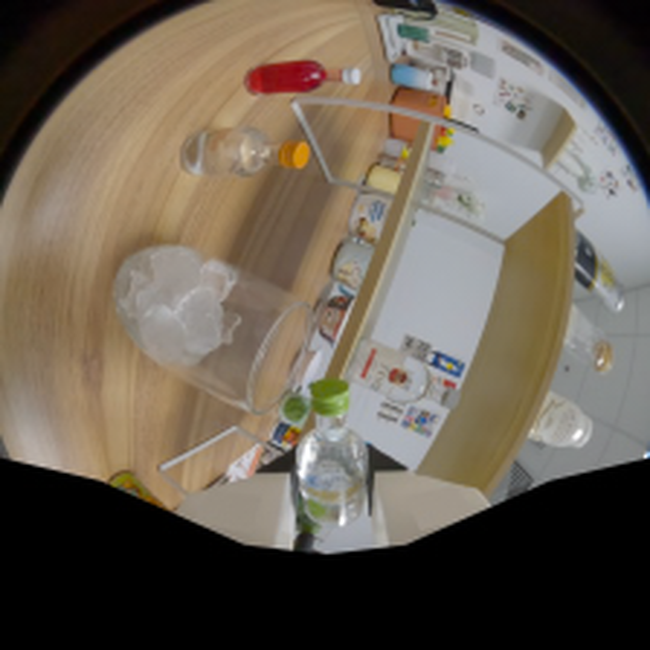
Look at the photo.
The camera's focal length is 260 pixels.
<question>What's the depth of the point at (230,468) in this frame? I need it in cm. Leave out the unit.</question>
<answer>47.2</answer>
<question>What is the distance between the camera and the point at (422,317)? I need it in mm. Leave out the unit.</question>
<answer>1897</answer>
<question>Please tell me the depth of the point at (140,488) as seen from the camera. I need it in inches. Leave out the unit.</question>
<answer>6.3</answer>
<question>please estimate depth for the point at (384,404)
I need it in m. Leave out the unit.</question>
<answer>1.957</answer>
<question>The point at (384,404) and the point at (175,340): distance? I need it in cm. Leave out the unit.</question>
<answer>203.3</answer>
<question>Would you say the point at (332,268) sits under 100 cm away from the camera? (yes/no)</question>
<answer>Yes.</answer>
